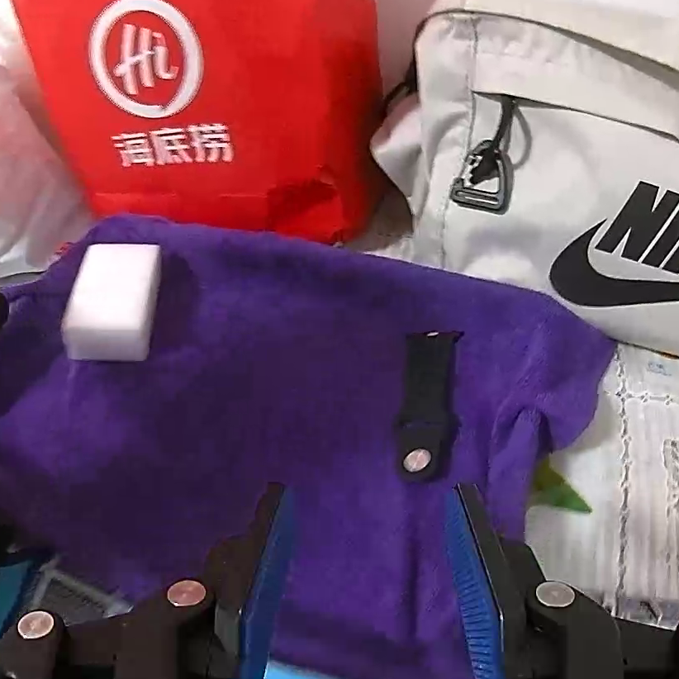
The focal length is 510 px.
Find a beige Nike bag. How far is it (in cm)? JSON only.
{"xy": [648, 202], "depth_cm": 21.9}
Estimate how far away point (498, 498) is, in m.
0.20
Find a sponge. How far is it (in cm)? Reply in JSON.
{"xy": [113, 299], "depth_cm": 27.8}
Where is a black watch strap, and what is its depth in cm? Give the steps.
Location: (430, 401)
Opposite edges: (400, 405), (452, 407)
Apparent span = √((452 − 400)² + (407 − 405)²) = 52 px
Physical span ≈ 2.6 cm
Distance = focal length × physical span ÷ apparent span = 510 × 2.6 ÷ 52 = 25.5 cm
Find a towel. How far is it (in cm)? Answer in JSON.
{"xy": [236, 417], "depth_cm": 26.0}
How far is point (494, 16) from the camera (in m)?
0.22
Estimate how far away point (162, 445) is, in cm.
24.9
